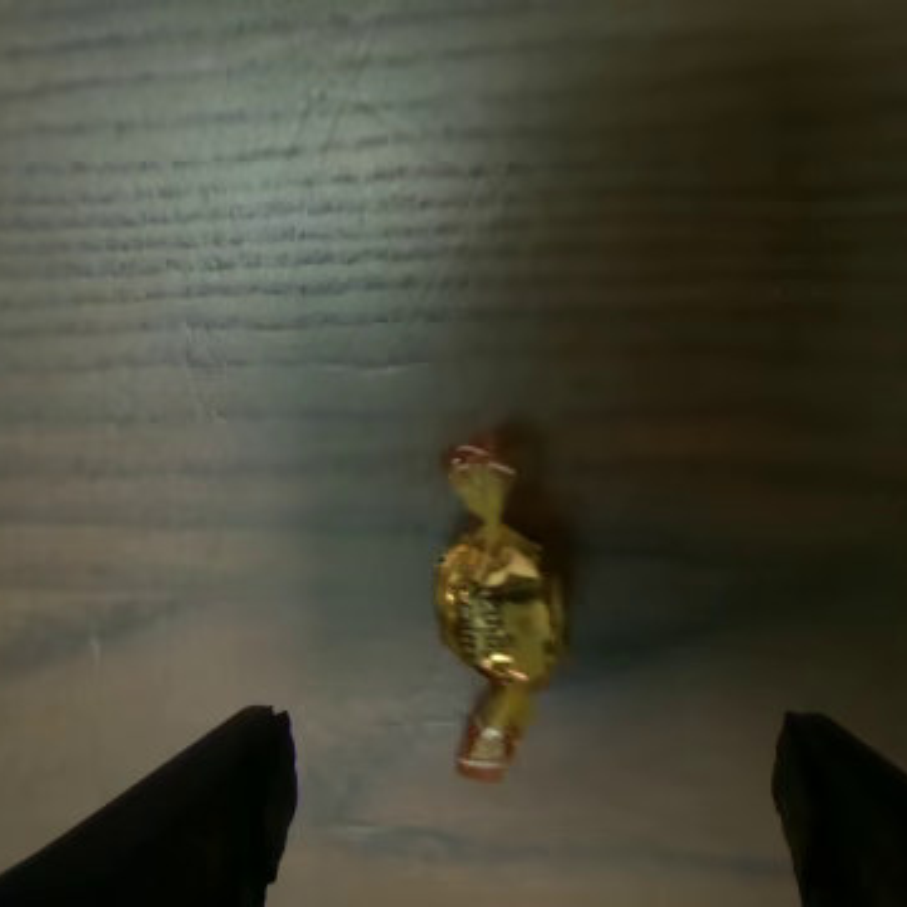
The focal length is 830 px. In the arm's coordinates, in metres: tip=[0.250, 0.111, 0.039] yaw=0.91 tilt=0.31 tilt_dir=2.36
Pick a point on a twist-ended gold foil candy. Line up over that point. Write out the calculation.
Twist-ended gold foil candy: at (502, 608)
Where the gripper would land: (561, 562)
Gap right in the image ≈ -0.010 m
Gap up in the image ≈ -0.005 m
Image right, in the arm's axes = (cos(yaw), sin(yaw)) = (cos(0.91), sin(0.91)) = (0.614, 0.790)
Image up, in the arm's axes = (-sin(yaw), cos(yaw)) = (-0.790, 0.614)
Move = gap right × image right + gap up × image up = -0.010 × (0.614, 0.790) + (-0.005) × (-0.790, 0.614) = (-0.002, -0.011) m
Goal = tip + move = (0.250, 0.111) + (-0.002, -0.011) = (0.248, 0.100) m
Length of the move = √((-0.002)² + (-0.011)²) = 0.011 m
Lined up to begin with (within 0.02 m)? 0.011 < 0.02, so yes
